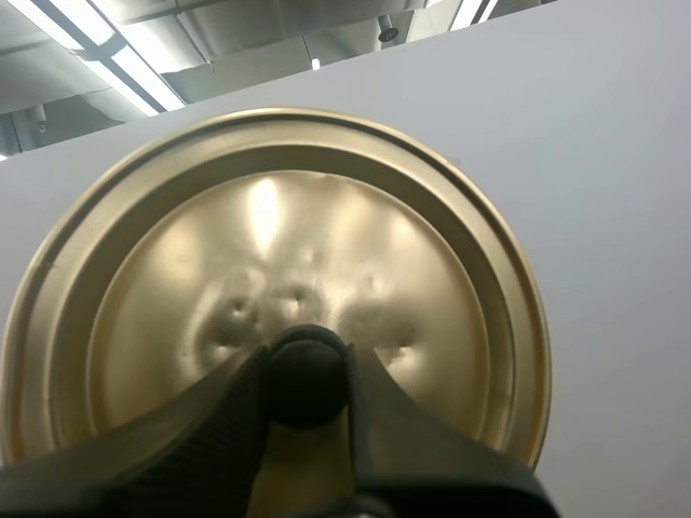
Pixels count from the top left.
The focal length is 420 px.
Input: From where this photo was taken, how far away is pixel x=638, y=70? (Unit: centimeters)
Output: Maybe 40.8cm.
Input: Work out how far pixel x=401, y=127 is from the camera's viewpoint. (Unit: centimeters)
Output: About 40.8cm from the camera.
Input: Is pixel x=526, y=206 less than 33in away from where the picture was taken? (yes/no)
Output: yes
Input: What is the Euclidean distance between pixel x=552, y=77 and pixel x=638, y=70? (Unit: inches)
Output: My estimate is 3.3in.
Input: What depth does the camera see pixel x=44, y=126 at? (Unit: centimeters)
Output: Its depth is about 305.4cm.
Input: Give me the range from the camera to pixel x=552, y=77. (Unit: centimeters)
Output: It's roughly 40.9cm from the lens.
